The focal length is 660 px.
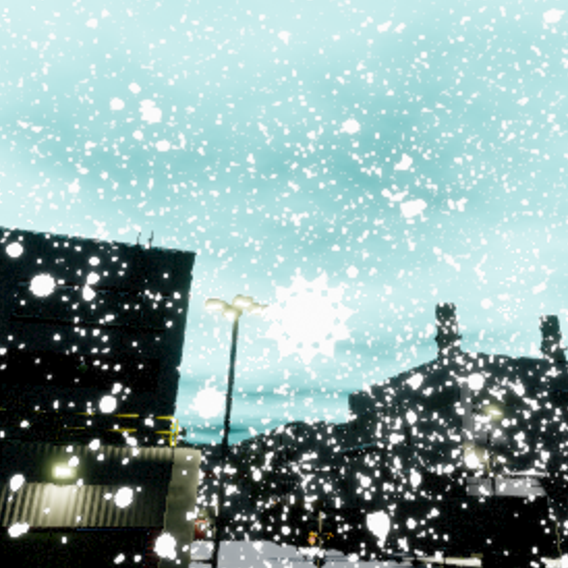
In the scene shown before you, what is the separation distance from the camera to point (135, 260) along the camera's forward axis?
3527cm

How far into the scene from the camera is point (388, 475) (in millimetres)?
65355

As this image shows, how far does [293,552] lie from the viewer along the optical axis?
71.4 meters

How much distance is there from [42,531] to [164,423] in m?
9.76

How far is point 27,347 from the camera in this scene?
3335 centimetres

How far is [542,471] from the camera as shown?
55399 mm

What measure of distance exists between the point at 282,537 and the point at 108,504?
3414 centimetres

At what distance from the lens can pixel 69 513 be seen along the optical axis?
81.4ft

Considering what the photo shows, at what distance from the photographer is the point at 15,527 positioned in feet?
39.5

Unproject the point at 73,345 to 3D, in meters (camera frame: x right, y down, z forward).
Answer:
(-9.61, 2.36, 33.90)

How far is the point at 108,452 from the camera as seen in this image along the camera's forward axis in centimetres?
2555

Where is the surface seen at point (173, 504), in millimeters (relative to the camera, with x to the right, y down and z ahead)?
(-3540, 7081, 25510)

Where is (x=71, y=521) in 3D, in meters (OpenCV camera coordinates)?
(-6.65, 7.22, 24.77)

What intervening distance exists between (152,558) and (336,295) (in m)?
26.0

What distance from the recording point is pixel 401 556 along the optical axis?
57.8 m

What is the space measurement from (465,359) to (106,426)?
111 ft
